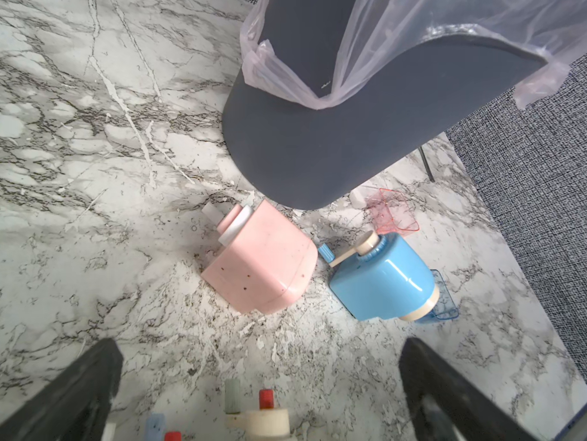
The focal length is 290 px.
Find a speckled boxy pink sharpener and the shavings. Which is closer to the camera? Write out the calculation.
Speckled boxy pink sharpener: pixel (260, 259), depth ≈ 19.6 cm
Shavings: pixel (247, 327), depth ≈ 24.7 cm
Depths: 19.6 < 24.7
Closer to the camera: speckled boxy pink sharpener
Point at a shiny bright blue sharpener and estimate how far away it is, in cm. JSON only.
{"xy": [382, 278], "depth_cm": 26.3}
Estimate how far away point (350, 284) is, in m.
0.285
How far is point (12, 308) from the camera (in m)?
0.180
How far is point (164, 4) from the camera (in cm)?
39.0
